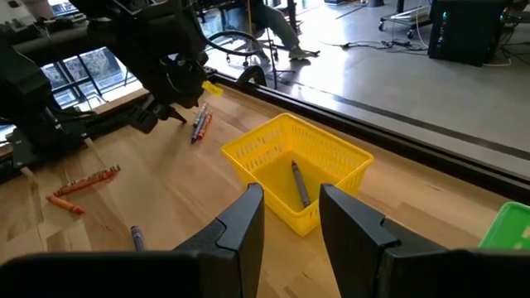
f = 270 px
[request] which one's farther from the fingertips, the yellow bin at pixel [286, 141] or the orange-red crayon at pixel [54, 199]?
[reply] the orange-red crayon
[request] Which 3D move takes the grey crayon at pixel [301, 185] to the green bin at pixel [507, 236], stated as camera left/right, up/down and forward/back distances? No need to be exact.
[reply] 16cm right, then 3cm down, then 12cm back
